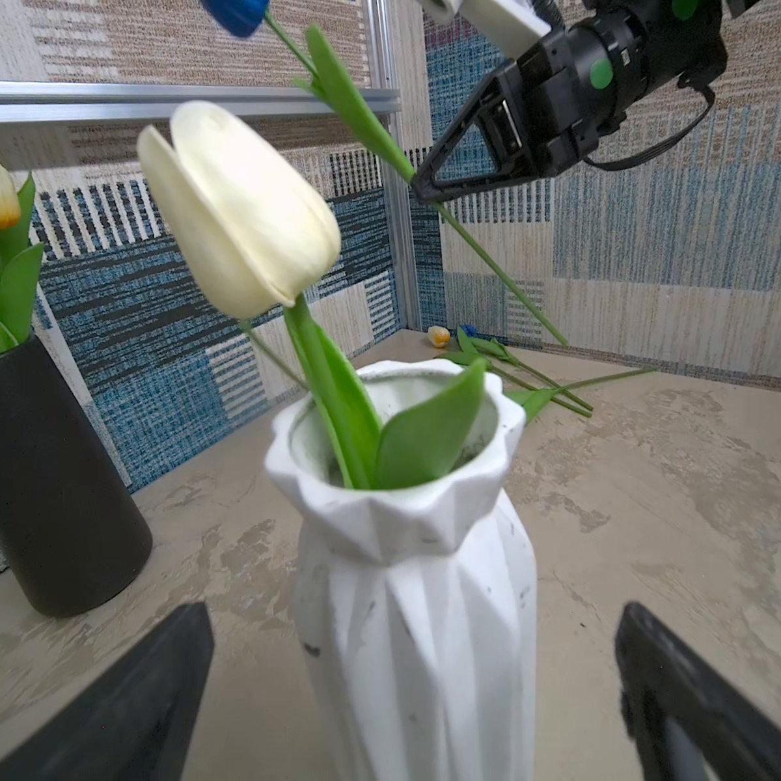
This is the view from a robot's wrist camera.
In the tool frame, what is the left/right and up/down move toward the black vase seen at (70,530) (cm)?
left by 26.9 centimeters and down by 17.5 centimeters
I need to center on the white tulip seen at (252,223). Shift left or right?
left
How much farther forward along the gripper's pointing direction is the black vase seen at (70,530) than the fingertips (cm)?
20.7 centimeters
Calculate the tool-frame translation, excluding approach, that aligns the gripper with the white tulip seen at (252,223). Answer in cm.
left by 3.0 centimeters and up by 7.4 centimeters
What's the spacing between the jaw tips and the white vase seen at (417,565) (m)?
0.017 meters
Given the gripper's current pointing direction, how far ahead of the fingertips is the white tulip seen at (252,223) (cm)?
3.2 centimeters
